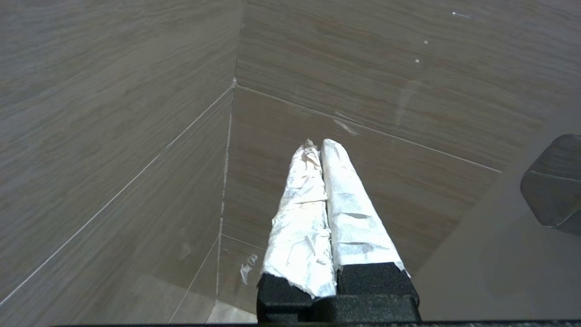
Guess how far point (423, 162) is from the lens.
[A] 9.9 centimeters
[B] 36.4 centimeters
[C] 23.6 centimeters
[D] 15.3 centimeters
[B] 36.4 centimeters
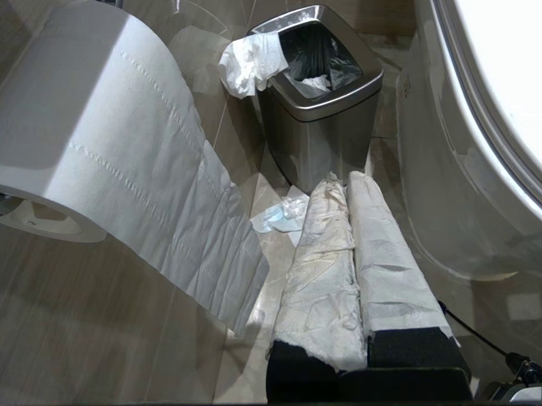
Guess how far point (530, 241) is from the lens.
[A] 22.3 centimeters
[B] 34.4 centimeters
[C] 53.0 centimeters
[B] 34.4 centimeters
